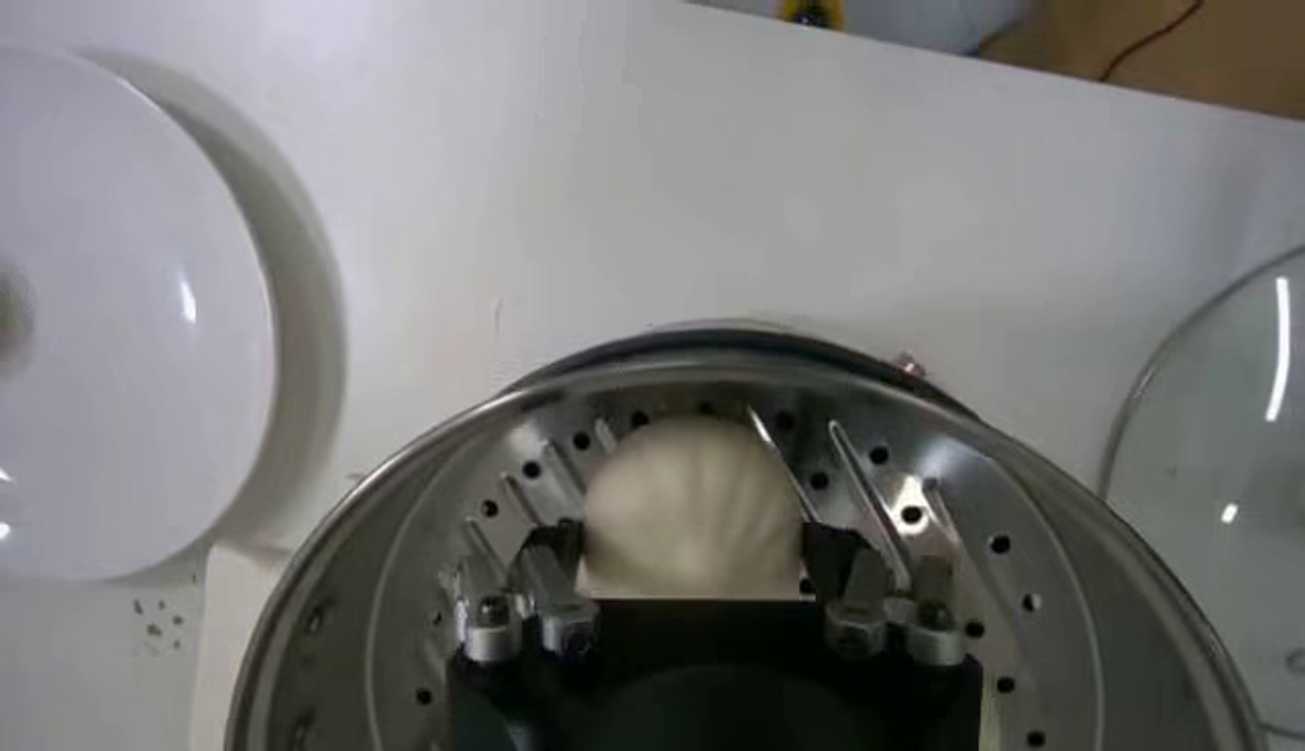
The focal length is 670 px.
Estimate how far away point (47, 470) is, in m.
0.43
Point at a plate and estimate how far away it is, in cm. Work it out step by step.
Position in the image: (102, 347)
Edges: (139, 92), (139, 570)
Size in the image = 570 - 92 = 478 px
Physical size ≈ 28.7 cm
Depth = focal length * physical size / size in the image = 670 * 28.7 / 478 = 40.2 cm
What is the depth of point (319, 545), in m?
0.18
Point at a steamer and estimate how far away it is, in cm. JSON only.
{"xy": [410, 554], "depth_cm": 25.6}
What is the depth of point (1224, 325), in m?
0.35
